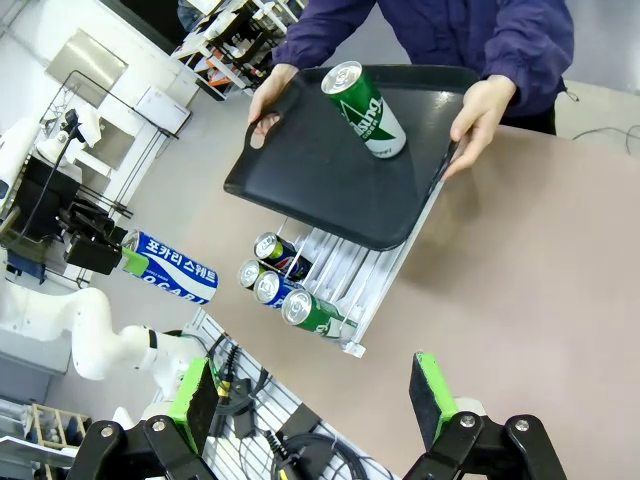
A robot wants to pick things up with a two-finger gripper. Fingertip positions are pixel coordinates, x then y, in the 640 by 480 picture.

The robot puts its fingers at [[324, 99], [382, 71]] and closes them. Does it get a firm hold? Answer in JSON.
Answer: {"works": true}

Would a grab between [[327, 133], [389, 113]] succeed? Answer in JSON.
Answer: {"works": false, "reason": "misses"}

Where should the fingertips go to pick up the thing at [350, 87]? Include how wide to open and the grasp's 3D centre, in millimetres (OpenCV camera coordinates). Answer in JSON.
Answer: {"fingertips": [[329, 110], [378, 75]], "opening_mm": 78, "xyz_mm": [41, -198, 430]}

